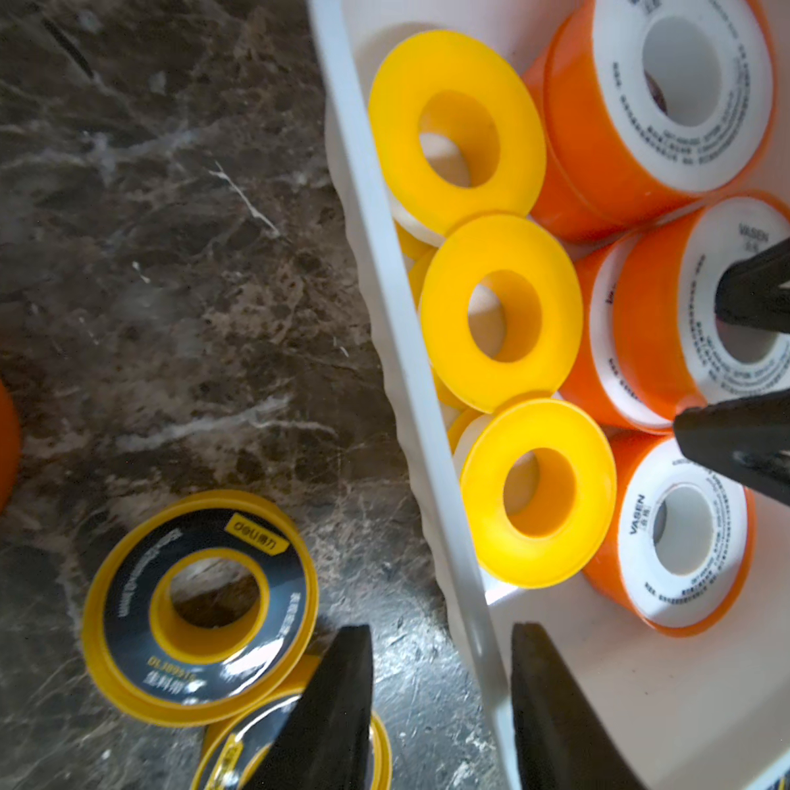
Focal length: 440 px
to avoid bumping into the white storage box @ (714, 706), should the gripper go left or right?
Left

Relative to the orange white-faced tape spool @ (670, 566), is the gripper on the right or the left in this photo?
Left

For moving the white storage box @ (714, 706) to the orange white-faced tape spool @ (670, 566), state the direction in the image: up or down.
Up

